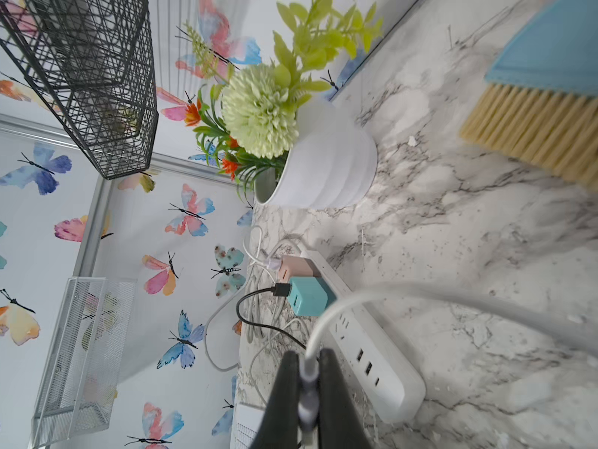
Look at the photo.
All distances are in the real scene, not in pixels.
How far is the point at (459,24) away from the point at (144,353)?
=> That's roughly 33.5 inches.
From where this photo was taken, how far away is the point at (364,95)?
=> I'd say 13.3 inches.
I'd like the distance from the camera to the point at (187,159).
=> Looks like 29.5 inches.
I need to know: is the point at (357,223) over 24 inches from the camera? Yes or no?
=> no
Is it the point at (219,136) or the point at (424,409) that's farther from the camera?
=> It's the point at (219,136).
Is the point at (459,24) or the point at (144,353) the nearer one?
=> That would be the point at (459,24).
